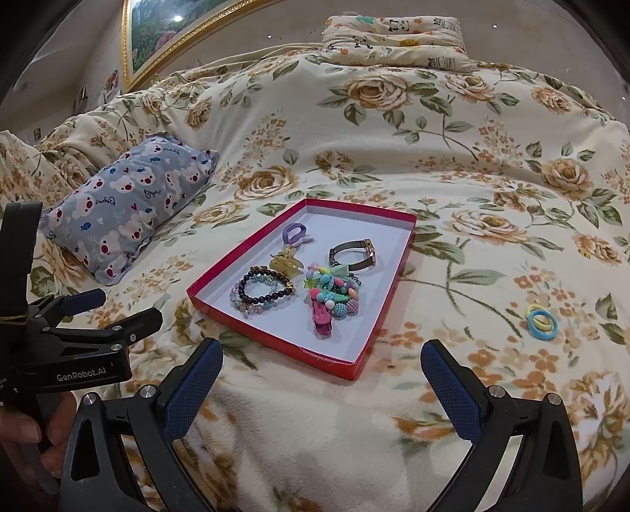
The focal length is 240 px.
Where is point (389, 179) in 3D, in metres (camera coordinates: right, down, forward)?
(0.170, -0.220, 0.543)

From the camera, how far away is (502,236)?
12.01 inches

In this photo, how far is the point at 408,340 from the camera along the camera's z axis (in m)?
0.205

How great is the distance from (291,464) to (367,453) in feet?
0.156

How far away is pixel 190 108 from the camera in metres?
0.668

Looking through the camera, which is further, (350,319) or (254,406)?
(350,319)

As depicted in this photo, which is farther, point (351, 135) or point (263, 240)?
point (351, 135)

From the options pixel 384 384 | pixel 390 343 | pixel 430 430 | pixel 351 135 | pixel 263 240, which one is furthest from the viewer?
pixel 351 135

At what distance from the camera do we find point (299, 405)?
0.462 feet

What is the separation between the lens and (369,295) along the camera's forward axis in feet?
0.872

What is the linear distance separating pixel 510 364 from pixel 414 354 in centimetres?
9.1

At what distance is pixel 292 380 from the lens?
19.2 centimetres

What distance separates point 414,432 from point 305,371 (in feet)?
0.351

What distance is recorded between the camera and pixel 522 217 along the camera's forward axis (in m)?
0.344

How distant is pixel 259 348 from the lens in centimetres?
22.8

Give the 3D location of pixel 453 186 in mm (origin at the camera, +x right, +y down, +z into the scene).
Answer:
(299, -188, 462)

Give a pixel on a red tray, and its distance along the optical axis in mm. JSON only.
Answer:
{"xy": [276, 339], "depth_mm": 196}

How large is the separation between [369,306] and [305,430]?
0.153 metres

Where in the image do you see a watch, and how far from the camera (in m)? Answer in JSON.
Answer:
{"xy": [352, 256], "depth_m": 0.330}

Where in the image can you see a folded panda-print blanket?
(393, 33)

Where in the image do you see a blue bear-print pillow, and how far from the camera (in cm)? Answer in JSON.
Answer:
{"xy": [125, 201], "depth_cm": 44.7}
